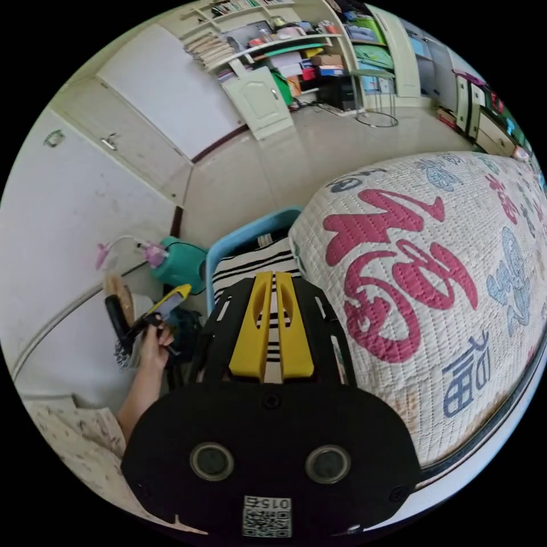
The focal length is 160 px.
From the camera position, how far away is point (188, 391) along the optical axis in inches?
1.78

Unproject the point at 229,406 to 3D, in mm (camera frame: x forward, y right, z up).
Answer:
(42, -14, -43)

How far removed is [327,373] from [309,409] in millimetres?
19

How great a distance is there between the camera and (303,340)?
0.070m

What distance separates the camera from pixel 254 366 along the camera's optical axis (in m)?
0.061

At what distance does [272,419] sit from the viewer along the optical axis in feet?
0.129

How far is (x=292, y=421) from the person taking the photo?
38 millimetres

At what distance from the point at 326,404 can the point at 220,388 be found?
0.037 metres

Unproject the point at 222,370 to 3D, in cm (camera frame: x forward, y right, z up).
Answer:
(5.9, -2.0, -3.8)

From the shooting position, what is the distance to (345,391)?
4.5cm

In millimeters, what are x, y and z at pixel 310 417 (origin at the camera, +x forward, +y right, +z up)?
(39, 13, -45)

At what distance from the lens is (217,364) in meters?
0.060

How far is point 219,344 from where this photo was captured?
6.9cm

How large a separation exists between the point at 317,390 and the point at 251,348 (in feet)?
0.110

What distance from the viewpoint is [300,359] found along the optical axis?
63mm
